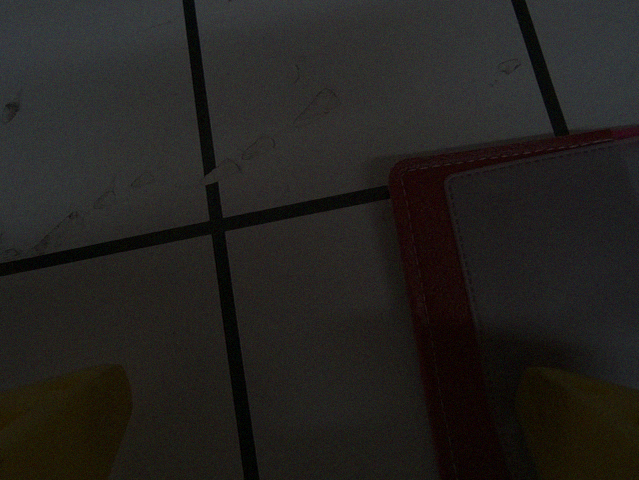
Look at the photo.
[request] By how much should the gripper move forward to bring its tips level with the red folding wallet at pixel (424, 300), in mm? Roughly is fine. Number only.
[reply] 12
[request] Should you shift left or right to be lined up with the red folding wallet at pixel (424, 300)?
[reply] right
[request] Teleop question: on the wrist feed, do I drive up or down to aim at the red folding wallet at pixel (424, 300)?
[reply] up
